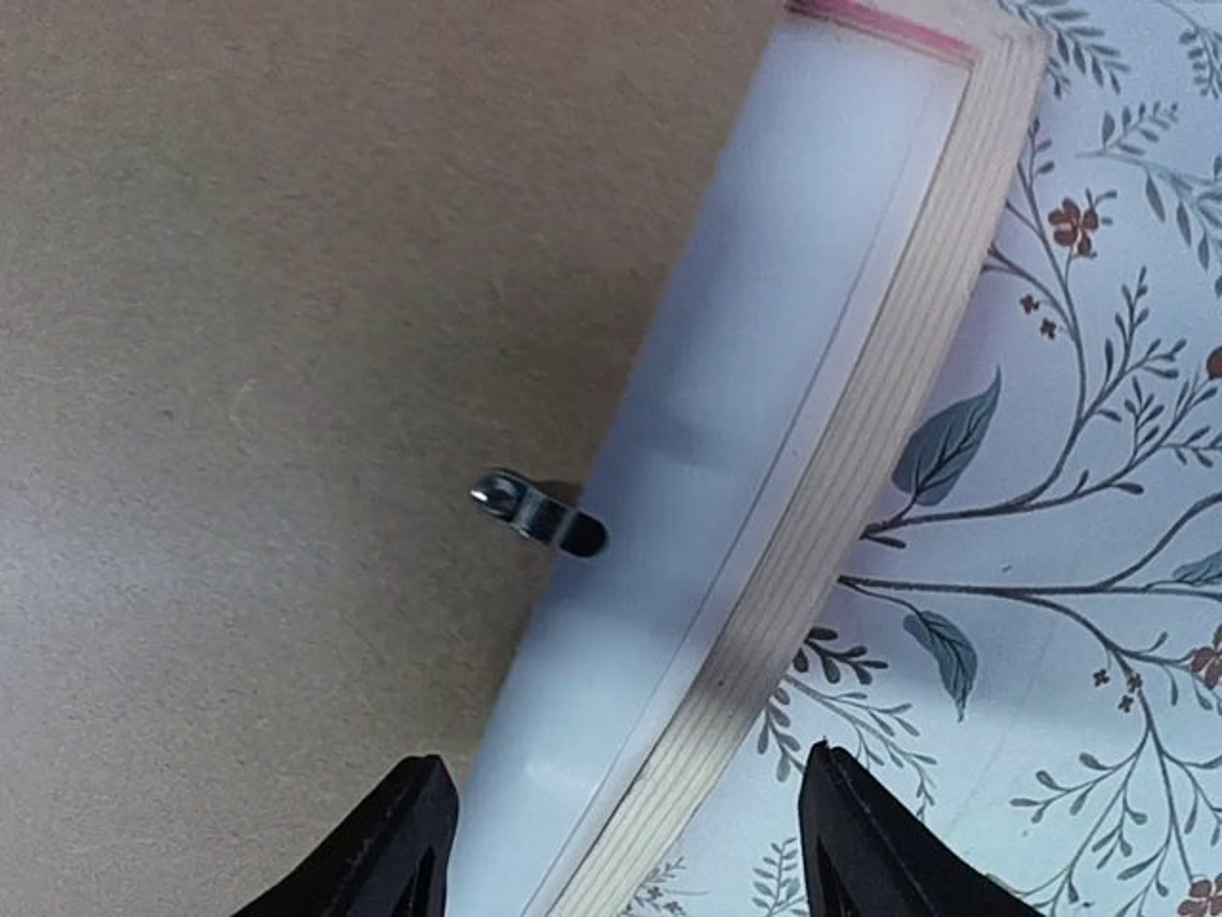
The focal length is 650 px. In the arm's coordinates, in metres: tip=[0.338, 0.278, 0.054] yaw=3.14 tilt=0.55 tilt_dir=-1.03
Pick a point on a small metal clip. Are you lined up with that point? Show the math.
Small metal clip: at (510, 497)
Where the gripper would land: (685, 693)
Gap right in the image: about -0.028 m
Gap up in the image: about 0.045 m
Image right, in the arm's axes = (cos(yaw), sin(yaw)) = (cos(3.14), sin(3.14)) = (-1.000, 0.002)
Image up, in the arm's axes = (-sin(yaw), cos(yaw)) = (-0.002, -1.000)
Move = gap right * image right + gap up * image up = -0.028 * (-1.000, 0.002) + 0.045 * (-0.002, -1.000) = (0.028, -0.045) m
Target = tip + move = (0.338, 0.278) + (0.028, -0.045) = (0.366, 0.233) m
Length of the move = sqrt(0.028^2 + (-0.045)^2) = 0.053 m
Lined up (within 0.02 m)? 0.053 >= 0.02, so no
